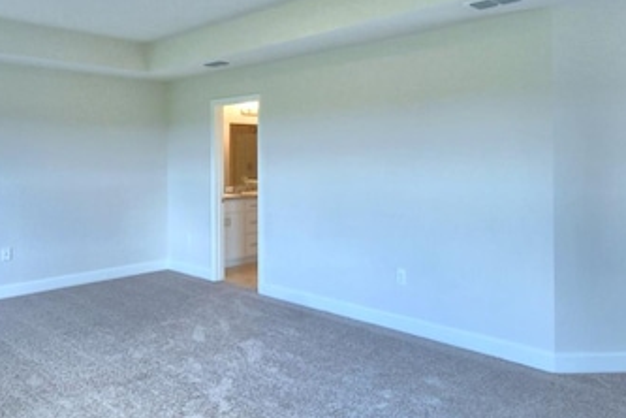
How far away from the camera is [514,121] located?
371 centimetres

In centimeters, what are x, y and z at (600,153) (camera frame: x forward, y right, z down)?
(353, 191, -38)

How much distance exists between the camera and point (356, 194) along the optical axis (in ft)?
15.4

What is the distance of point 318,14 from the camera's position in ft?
13.2

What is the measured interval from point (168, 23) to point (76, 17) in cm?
80

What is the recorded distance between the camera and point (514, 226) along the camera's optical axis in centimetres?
378

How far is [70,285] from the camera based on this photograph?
599 centimetres

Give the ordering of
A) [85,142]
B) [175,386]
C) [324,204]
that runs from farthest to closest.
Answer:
[85,142], [324,204], [175,386]

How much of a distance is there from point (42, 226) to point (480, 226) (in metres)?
4.54

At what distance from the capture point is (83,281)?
610 centimetres

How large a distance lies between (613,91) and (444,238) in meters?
1.54

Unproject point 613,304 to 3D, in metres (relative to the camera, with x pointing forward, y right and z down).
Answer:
(3.63, 1.99, 0.61)

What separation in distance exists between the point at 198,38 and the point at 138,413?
137 inches

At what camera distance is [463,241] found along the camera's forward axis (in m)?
4.04

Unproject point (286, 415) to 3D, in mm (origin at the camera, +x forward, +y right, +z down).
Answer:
(3036, -147, 1111)

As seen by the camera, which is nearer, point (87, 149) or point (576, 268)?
point (576, 268)

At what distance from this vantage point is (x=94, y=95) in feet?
19.8

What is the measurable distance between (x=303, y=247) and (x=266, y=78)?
5.77 ft

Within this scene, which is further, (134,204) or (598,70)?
(134,204)

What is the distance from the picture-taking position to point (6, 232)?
18.1 ft

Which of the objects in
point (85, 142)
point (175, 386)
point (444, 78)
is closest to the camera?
point (175, 386)

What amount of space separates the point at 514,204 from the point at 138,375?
2.79 metres

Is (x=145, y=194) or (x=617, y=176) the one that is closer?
(x=617, y=176)
